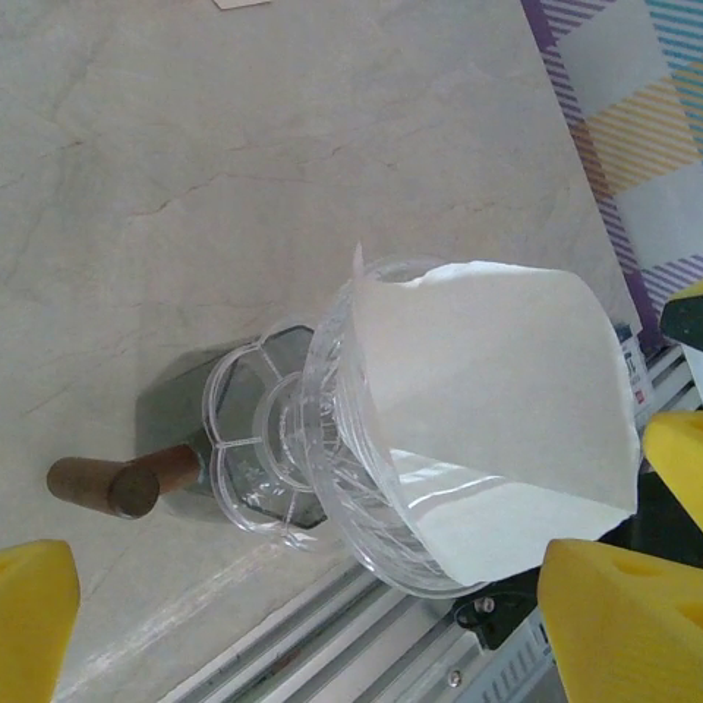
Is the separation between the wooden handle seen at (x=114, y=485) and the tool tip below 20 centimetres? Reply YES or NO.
YES
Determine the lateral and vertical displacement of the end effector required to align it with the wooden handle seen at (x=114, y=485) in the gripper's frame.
left 6.6 centimetres / down 5.5 centimetres
